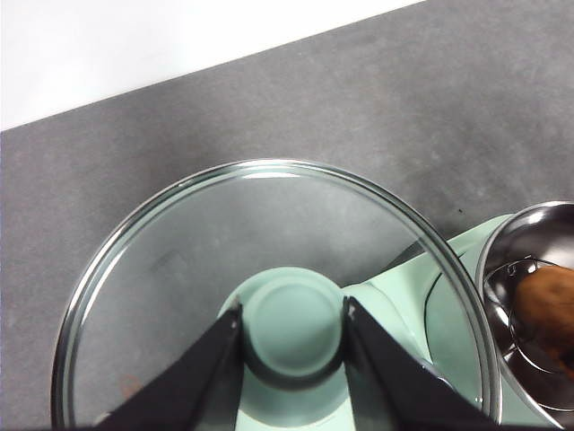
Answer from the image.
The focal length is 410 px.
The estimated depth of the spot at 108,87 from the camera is 45 cm.
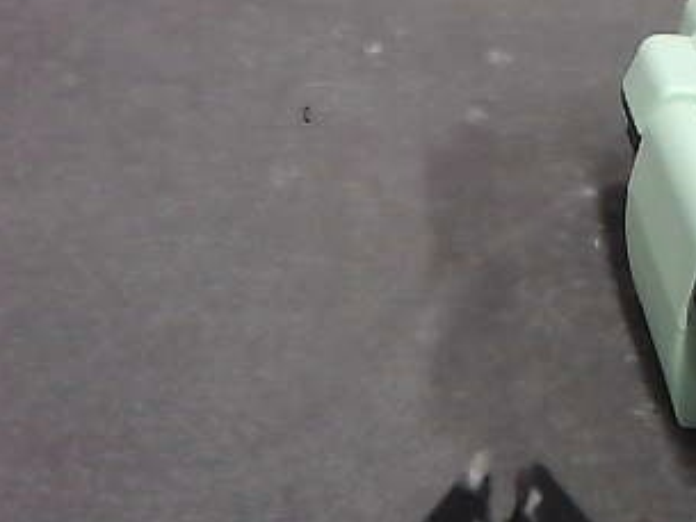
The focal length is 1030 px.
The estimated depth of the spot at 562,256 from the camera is 38 cm.
